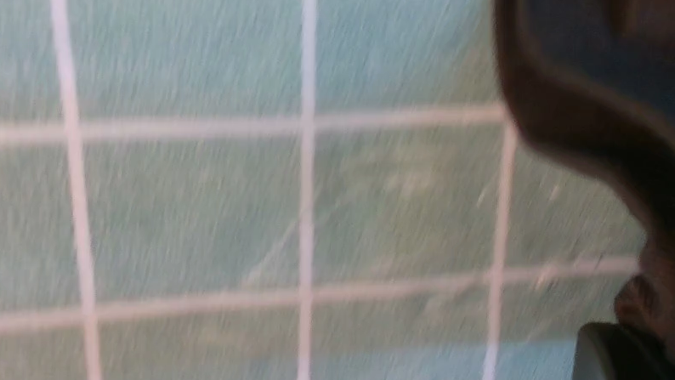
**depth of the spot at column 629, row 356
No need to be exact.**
Depth: 10cm.

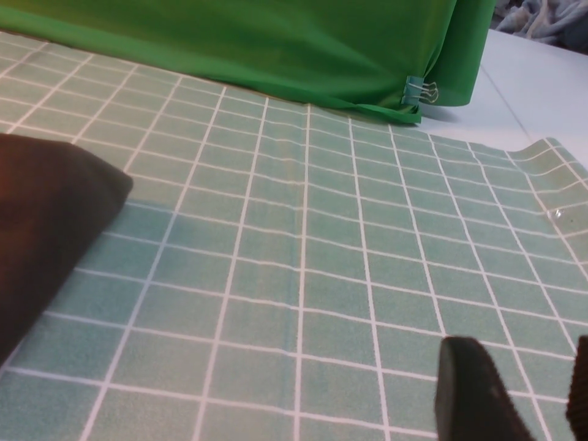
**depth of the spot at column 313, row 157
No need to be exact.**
Depth: 54cm.

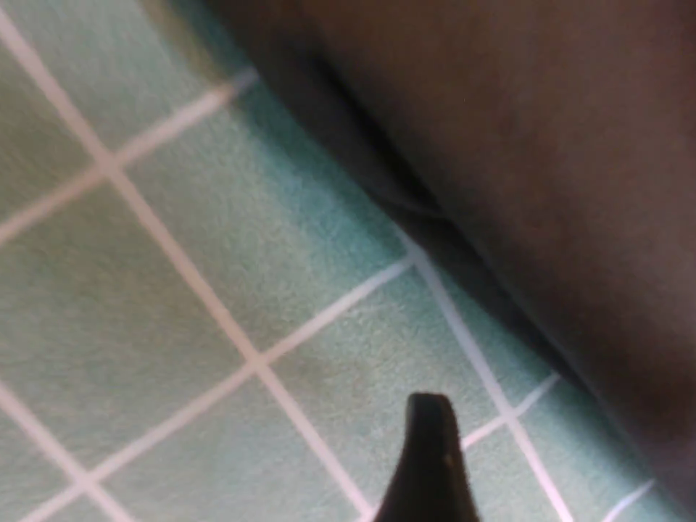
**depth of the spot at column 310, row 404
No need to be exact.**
Depth: 15cm.

